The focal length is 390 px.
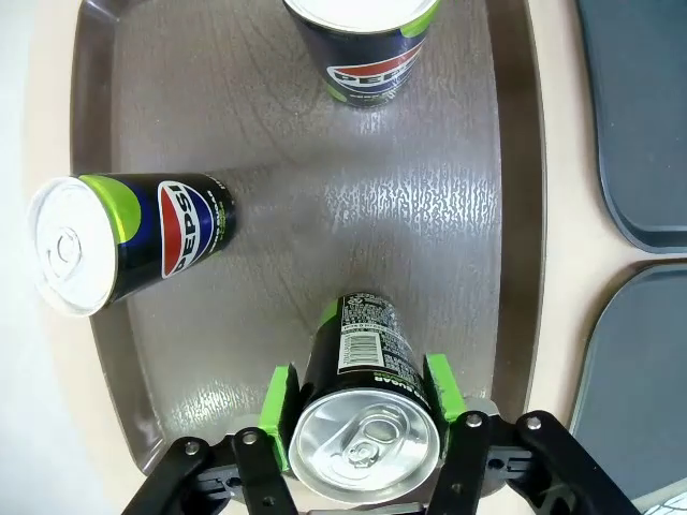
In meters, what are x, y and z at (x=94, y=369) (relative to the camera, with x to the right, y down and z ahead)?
(-0.204, 0.088, 0.266)

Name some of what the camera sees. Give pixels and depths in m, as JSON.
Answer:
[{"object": "Pepsi can", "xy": [360, 343], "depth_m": 0.155}]

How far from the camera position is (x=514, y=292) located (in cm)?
22.1

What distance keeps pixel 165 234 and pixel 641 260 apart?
290mm

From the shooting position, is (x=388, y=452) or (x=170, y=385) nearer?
(x=388, y=452)

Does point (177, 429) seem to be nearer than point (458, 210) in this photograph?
No

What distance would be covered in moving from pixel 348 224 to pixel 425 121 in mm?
75

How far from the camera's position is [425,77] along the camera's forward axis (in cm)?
20.4

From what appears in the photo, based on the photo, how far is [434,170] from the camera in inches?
8.47

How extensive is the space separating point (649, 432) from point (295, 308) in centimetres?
32.8

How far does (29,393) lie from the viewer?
0.941ft

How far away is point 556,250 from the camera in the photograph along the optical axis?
0.724 feet

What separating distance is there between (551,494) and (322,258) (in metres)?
0.175

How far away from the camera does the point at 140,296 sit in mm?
245

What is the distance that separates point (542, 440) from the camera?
0.100 metres

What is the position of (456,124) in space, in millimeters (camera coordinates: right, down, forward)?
(65, -79, 208)

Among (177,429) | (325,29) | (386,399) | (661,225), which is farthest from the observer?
(177,429)

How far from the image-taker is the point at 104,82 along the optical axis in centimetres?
21.0
